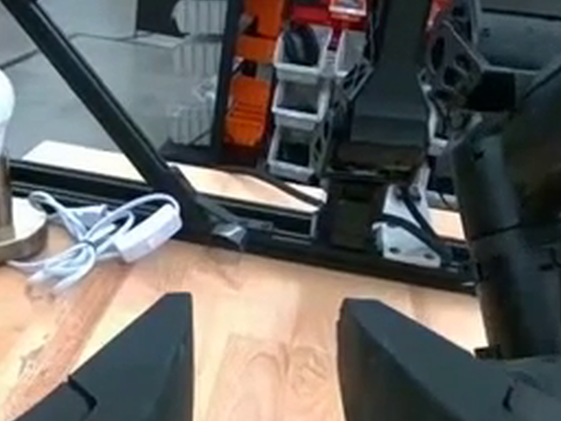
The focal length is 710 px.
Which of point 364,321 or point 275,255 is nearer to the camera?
point 364,321

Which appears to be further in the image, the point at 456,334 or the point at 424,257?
the point at 424,257

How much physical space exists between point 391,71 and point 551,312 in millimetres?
284

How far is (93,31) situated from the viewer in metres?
4.47

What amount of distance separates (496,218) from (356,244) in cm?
30.9

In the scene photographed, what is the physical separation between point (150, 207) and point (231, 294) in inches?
4.30

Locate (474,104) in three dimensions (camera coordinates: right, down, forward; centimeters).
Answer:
(9.0, -5.1, 34.8)

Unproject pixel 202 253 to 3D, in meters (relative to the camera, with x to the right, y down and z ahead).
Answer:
(-0.072, 0.038, 0.633)

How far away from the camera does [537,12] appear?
368mm

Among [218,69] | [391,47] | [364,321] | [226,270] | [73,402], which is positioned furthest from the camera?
[218,69]

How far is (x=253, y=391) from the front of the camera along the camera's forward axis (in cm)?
47.0

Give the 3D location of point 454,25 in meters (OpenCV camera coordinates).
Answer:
(0.085, -0.093, 0.364)

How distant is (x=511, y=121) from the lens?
12.98 inches

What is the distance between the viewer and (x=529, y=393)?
0.07 metres

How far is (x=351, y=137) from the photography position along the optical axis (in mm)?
581

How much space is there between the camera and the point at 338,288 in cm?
61.6

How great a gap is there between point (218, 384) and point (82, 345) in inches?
3.89

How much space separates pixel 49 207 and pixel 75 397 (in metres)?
0.58

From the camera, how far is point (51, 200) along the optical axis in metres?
0.61

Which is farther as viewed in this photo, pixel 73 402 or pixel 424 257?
pixel 424 257

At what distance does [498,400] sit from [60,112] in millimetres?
3312

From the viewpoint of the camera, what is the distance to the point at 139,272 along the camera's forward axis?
1.913ft

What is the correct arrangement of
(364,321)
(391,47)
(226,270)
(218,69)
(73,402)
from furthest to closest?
(218,69) > (226,270) > (391,47) > (364,321) > (73,402)
